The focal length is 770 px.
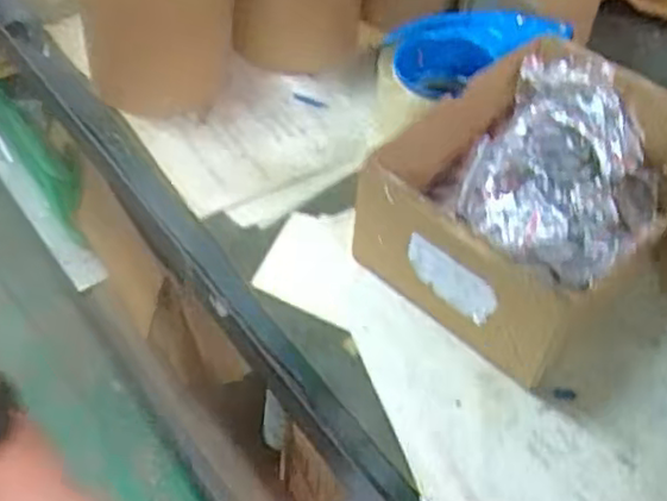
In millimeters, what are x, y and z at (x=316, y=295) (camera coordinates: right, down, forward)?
(-11, 30, 506)

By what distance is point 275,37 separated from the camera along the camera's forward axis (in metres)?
0.661

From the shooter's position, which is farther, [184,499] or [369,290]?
[184,499]

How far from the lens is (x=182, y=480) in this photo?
1.244 meters

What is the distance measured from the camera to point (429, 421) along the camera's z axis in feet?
1.483

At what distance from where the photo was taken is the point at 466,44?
0.621 metres

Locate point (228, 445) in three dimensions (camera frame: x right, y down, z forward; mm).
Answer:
(-124, 231, 904)

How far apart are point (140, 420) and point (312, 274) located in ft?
2.792

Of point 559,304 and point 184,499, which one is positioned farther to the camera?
point 184,499

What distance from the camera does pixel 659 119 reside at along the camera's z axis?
1.732ft

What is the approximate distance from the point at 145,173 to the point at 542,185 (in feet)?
0.950

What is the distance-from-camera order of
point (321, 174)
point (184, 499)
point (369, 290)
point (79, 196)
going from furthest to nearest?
1. point (184, 499)
2. point (79, 196)
3. point (321, 174)
4. point (369, 290)

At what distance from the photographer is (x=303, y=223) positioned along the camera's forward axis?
55.0cm

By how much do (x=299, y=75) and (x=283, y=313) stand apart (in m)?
0.249

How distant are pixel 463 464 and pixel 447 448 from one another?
0.014 metres

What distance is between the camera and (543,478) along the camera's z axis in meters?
0.432

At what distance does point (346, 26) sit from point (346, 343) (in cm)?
28.6

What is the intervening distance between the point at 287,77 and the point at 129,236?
426 millimetres

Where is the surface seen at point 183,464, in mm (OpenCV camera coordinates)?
(-246, 351, 1249)

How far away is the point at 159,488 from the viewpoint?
1.236 m

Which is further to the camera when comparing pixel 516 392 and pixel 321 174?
pixel 321 174

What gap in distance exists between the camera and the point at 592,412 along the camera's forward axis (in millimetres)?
463

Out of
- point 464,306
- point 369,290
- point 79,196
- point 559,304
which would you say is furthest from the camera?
point 79,196
